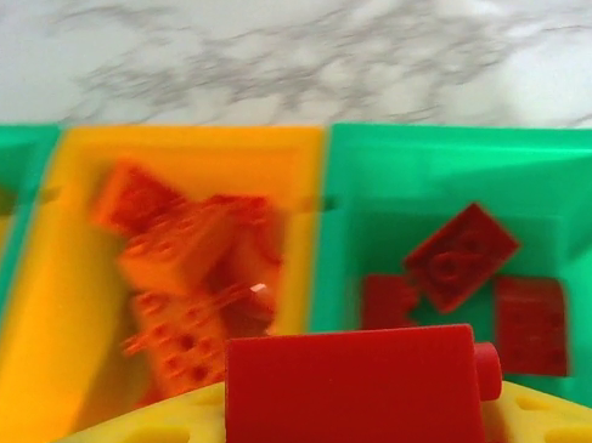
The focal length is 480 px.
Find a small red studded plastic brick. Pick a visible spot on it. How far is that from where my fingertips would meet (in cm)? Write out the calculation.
Where the fingertips would meet: pixel (371, 406), depth ≈ 9.3 cm
Small red studded plastic brick: pixel (134, 199), depth ≈ 22.1 cm
Forward = object depth − fingertip depth = 22.1 − 9.3 = 12.8 cm
Right of the fingertips ≈ -10.9 cm
Down from the fingertips ≈ -4.7 cm
Total distance = √(forward² + right² + down²) = √(12.8² + (-10.9)² + (-4.7)²) = 17.5 cm
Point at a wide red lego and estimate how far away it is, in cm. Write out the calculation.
Location: (356, 419)
Opposite edges: (226, 417), (480, 417)
Size in the image = 480 − 226 = 254 px
Real size ≈ 3.7 cm
Distance = focal length × real size / size in the image = 480 × 3.7 / 254 = 7.0 cm
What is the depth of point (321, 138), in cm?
19.3
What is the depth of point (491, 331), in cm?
23.4
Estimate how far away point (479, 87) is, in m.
0.278
